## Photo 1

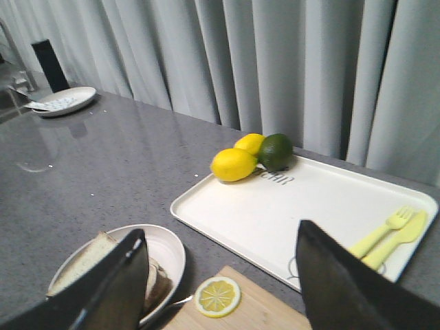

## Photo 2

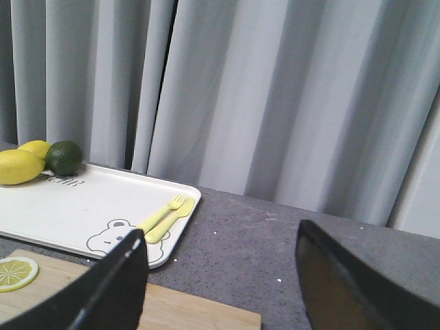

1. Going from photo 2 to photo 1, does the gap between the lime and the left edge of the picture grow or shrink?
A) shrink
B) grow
B)
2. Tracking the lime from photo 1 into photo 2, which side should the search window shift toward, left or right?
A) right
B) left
B)
